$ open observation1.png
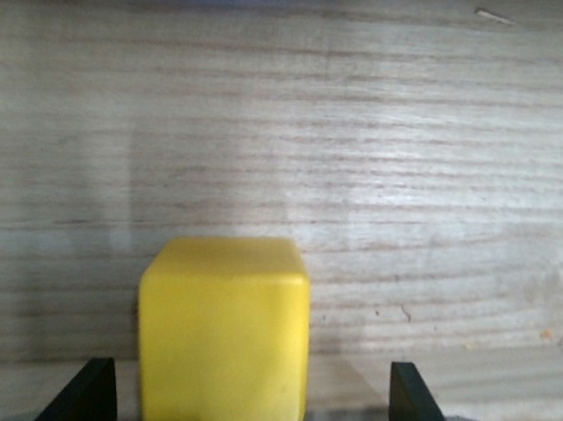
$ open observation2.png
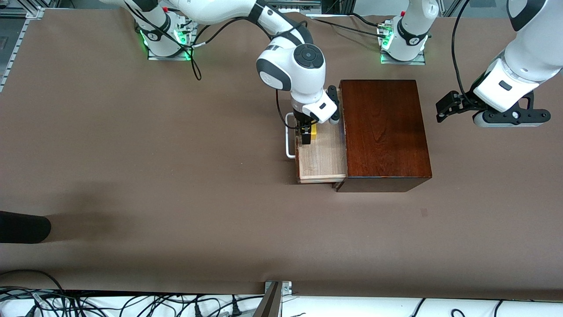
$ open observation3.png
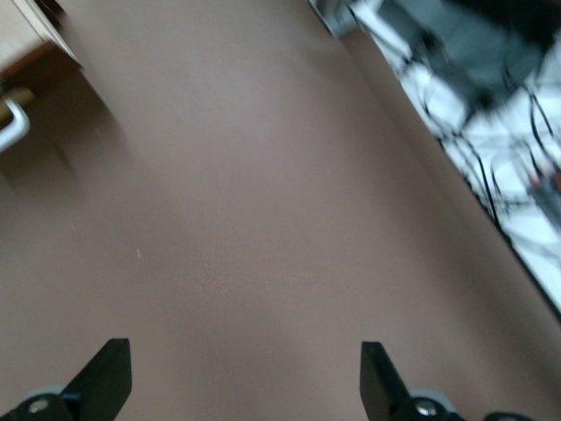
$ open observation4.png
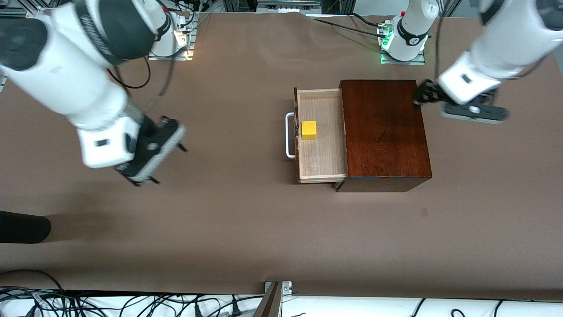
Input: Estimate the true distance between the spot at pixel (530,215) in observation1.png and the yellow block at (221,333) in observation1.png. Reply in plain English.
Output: A string stretched from the spot at pixel (530,215) in observation1.png to the yellow block at (221,333) in observation1.png would measure 0.132 meters.
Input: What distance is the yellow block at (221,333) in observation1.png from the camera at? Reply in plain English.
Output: Looking through the camera, the yellow block at (221,333) in observation1.png is about 0.131 meters away.
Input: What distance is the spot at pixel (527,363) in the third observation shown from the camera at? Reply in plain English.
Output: The scene depth at the spot at pixel (527,363) in the third observation shown is 0.577 meters.
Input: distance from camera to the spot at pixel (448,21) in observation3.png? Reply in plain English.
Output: Along the camera's viewing axis, the spot at pixel (448,21) in observation3.png is 0.514 meters out.
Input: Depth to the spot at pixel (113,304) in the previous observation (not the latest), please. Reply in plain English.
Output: From where the picture was taken, the spot at pixel (113,304) in the previous observation (not the latest) is about 0.559 meters away.
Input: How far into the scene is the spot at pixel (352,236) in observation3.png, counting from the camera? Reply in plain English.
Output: The spot at pixel (352,236) in observation3.png lies at roughly 0.576 meters from the camera.
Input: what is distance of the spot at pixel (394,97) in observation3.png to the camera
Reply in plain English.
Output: The camera is separated from the spot at pixel (394,97) in observation3.png by 0.588 meters.
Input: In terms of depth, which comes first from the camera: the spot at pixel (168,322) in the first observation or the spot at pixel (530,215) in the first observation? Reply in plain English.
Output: Between the spot at pixel (168,322) in the first observation and the spot at pixel (530,215) in the first observation, the one more in the foreground is the spot at pixel (168,322) in the first observation.
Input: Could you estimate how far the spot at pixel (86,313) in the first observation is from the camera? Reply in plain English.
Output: Along the camera's viewing axis, the spot at pixel (86,313) in the first observation is 0.177 meters out.
